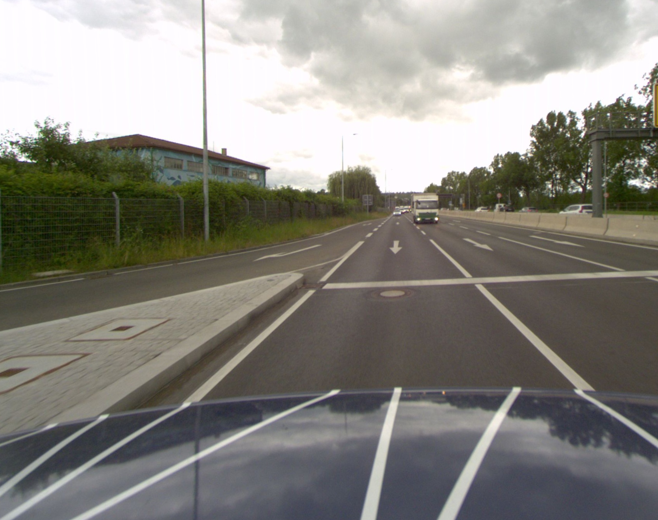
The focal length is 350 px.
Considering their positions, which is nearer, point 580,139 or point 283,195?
point 283,195

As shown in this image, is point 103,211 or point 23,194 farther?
point 103,211

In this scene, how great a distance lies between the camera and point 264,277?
10.0 meters

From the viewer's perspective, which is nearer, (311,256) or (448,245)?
(311,256)

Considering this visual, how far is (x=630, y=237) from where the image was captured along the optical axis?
11.7 m

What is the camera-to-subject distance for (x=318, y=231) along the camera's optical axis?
25052 mm

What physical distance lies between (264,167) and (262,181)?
244cm

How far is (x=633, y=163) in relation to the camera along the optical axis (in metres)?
42.7

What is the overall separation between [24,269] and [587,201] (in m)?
77.6

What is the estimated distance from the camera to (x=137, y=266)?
12.4m

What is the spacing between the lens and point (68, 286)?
10946 mm

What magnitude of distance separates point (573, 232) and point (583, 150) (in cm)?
4850

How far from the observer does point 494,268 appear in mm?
10199

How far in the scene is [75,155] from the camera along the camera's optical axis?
16980 mm

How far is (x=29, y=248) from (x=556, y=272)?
1499cm

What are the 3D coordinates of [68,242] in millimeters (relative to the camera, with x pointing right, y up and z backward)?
(-7572, 679, -12395)

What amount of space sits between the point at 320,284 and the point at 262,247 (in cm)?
907

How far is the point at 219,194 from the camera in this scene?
678 inches

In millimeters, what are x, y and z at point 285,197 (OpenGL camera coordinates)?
(-2878, 4564, -26273)

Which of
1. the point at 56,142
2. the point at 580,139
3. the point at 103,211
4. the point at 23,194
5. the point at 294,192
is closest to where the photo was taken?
the point at 23,194

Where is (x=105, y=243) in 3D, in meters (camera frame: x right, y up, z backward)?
(-7.18, 0.67, -13.49)

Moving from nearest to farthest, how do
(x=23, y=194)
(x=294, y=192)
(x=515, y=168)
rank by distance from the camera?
(x=23, y=194) → (x=294, y=192) → (x=515, y=168)

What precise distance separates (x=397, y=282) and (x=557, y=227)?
13924 mm
